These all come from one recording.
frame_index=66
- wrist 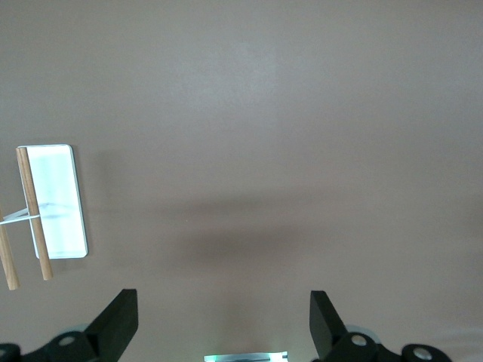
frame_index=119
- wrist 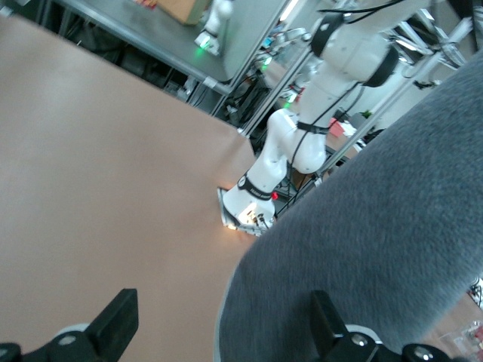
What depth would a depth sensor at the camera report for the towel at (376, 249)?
About 15 centimeters
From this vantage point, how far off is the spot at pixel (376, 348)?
About 10 centimeters
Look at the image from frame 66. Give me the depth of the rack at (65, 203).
About 60 centimeters
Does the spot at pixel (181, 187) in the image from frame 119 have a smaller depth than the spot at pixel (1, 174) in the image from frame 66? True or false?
False
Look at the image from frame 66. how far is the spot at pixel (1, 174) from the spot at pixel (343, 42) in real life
About 73 centimeters
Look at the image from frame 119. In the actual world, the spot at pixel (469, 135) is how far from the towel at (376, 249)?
About 7 centimeters
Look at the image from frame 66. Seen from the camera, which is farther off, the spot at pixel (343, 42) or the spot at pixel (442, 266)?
The spot at pixel (442, 266)
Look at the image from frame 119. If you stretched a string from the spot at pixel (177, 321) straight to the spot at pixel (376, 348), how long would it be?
About 65 centimeters
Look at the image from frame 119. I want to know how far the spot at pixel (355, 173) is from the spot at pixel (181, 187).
About 89 centimeters
